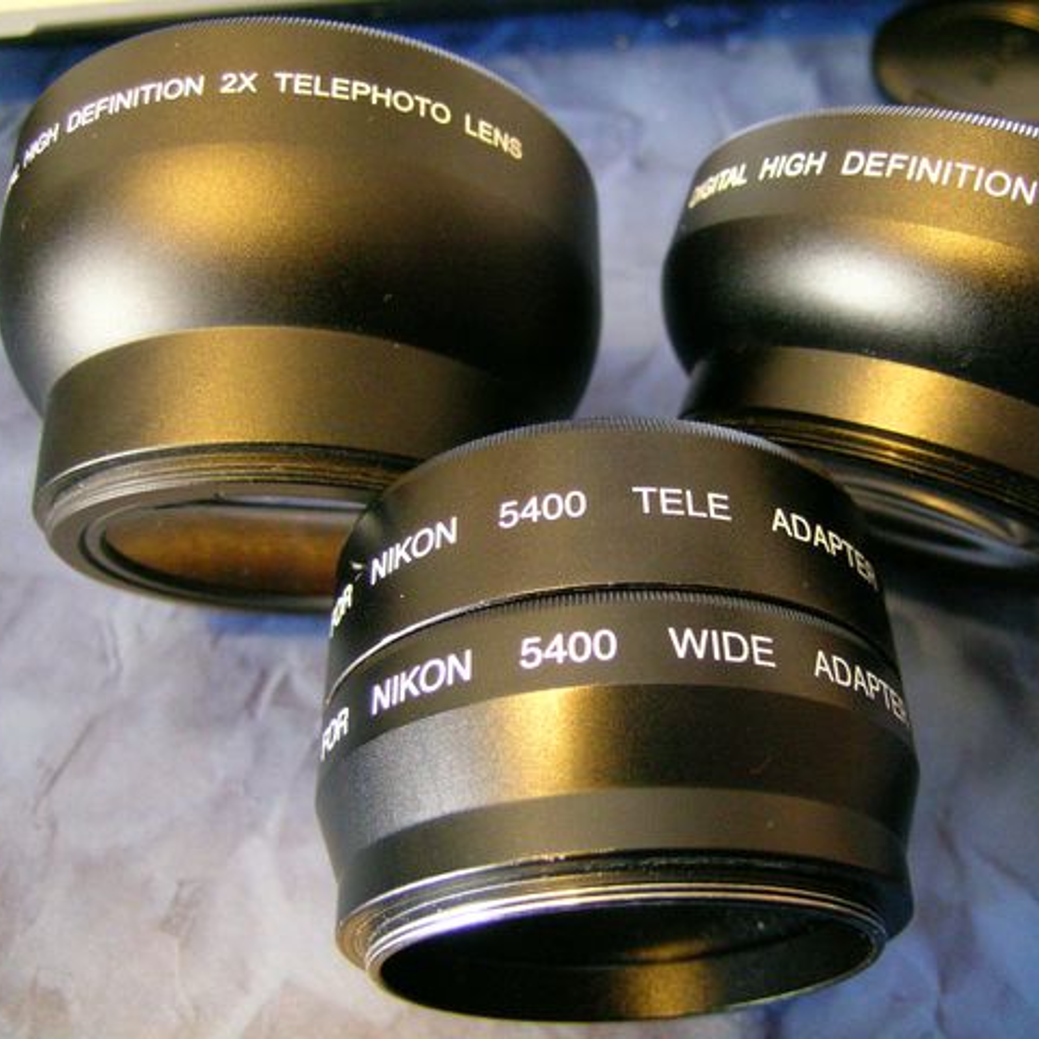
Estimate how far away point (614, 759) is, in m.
0.093
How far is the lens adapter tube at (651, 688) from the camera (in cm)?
11.4
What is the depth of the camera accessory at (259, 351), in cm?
13.6
